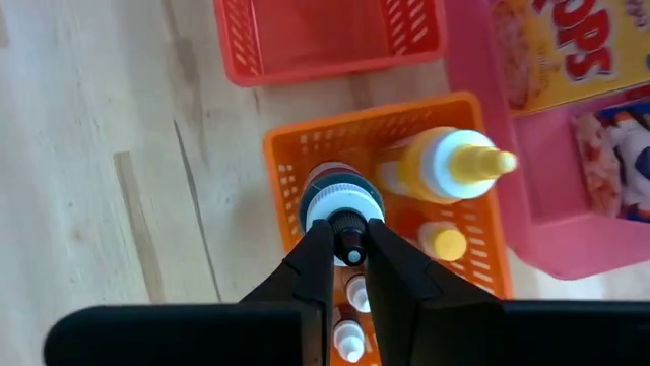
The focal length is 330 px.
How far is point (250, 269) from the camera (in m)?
0.222
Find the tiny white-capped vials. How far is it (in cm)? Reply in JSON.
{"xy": [356, 295], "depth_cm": 18.6}
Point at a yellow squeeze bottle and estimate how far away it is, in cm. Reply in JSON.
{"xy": [446, 166], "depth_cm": 12.6}
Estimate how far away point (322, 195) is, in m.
0.119
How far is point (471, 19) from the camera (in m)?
0.219
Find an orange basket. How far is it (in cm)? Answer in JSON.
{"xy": [284, 153], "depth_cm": 18.2}
